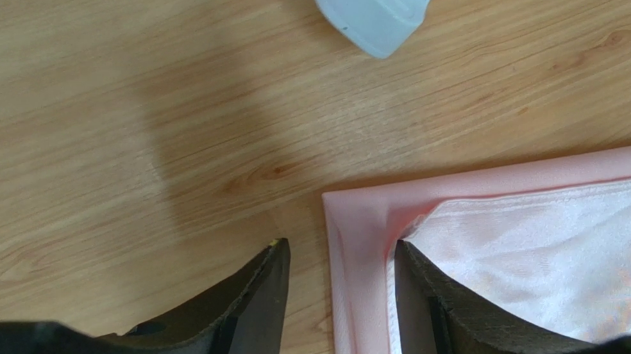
Q: Report the depth difference of point [559, 251] with respect to point [333, 41]. (in centimeters) Return JSON.
A: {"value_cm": 4.4}
Q: Is point [456, 317] at a shallower depth than point [326, 160]? Return JSON.
A: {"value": true}
Q: Roughly how far is point [413, 48] from point [559, 251] in the actual scene (centimeters)? Return JSON.
A: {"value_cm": 11.7}
